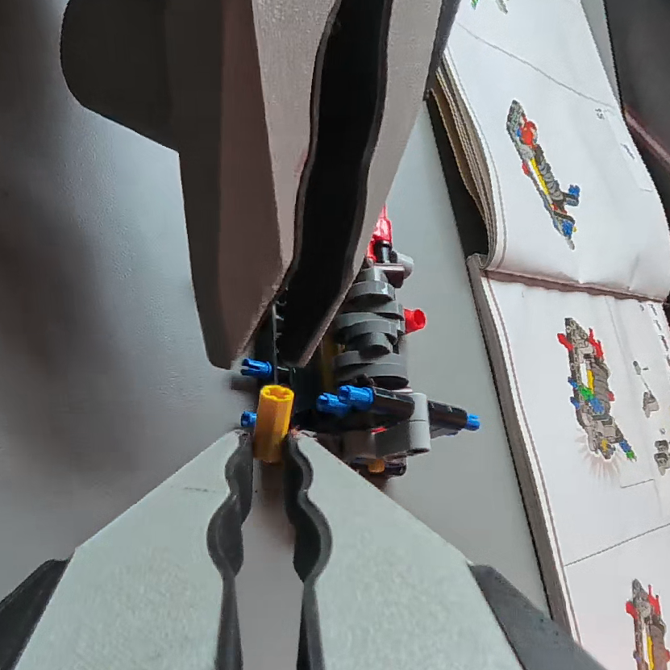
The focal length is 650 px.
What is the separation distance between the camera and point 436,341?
0.892 ft

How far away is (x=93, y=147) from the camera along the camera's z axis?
19.3cm

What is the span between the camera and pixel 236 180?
124mm

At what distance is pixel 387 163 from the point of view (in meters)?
0.162

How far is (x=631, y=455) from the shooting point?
34.4cm

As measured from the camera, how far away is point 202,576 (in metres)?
0.086

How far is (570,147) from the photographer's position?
40.5 cm

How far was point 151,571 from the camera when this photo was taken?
8.6cm

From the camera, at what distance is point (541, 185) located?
14.26 inches
